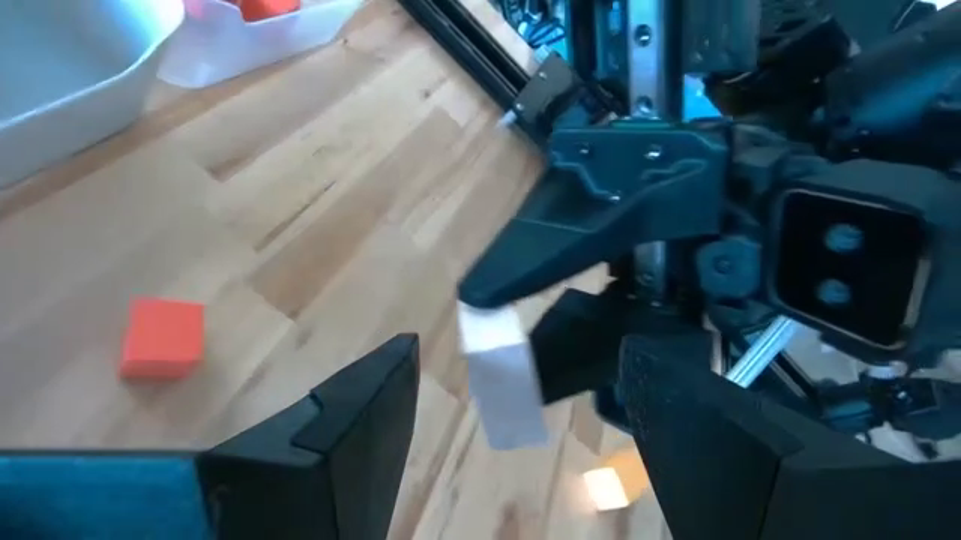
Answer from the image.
Along the tool's pointing axis, how far past the tip is the orange cube located at column 165, row 332? -> Roughly 10.7cm ahead of the tips.
Sideways, where's the orange cube located at column 165, row 332 compared to the fingertips? -> About 16.0cm to the left, I think.
